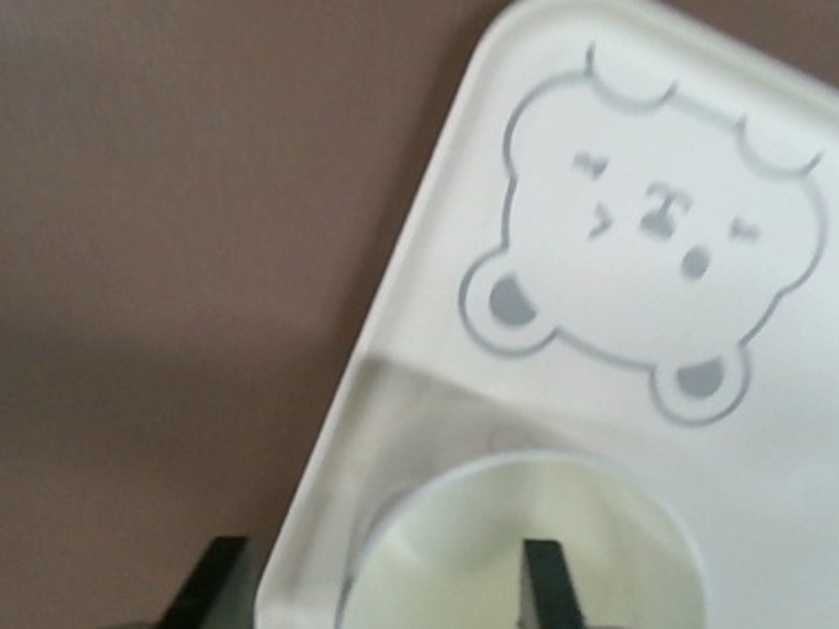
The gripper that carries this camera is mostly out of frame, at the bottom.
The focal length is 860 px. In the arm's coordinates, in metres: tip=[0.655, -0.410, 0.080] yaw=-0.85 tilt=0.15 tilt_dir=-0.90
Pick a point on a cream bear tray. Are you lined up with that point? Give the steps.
Cream bear tray: at (678, 263)
Where the gripper would land: (360, 491)
Error right in the picture ≈ 0.094 m
Error up in the picture ≈ 0.060 m
Picture right, in the arm's axes = (cos(yaw), sin(yaw)) = (cos(-0.85), sin(-0.85)) = (0.660, -0.751)
Picture up, in the arm's axes = (-sin(yaw), cos(yaw)) = (0.751, 0.660)
Move = error right · picture right + error up · picture up = 0.094 · (0.660, -0.751) + 0.060 · (0.751, 0.660) = (0.107, -0.031) m
New position = tip + move = (0.655, -0.410) + (0.107, -0.031) = (0.762, -0.441) m
Length of the move = √(0.107² + (-0.031)²) = 0.111 m
Lined up (within 0.02 m)? 0.111 ≥ 0.02, so no
